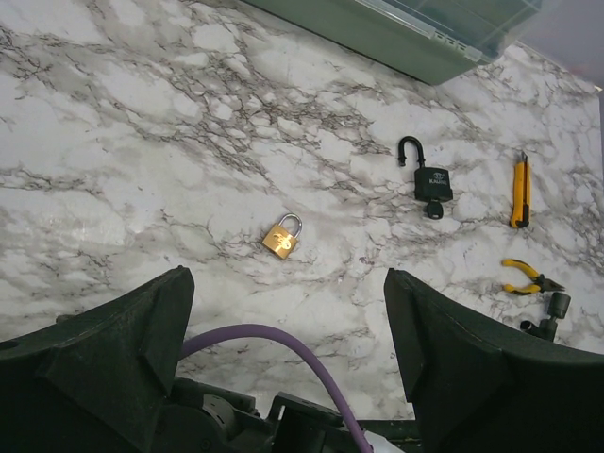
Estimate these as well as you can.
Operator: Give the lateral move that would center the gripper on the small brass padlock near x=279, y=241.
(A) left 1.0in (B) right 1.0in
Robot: A
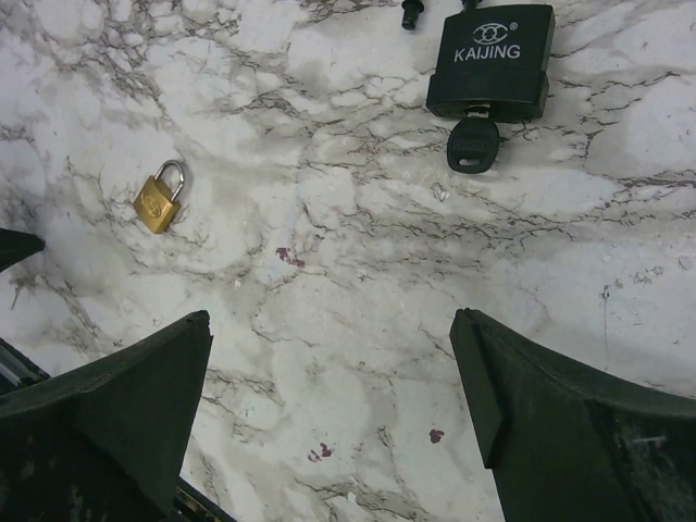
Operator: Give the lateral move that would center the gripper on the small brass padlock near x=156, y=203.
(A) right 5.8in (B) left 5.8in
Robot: B
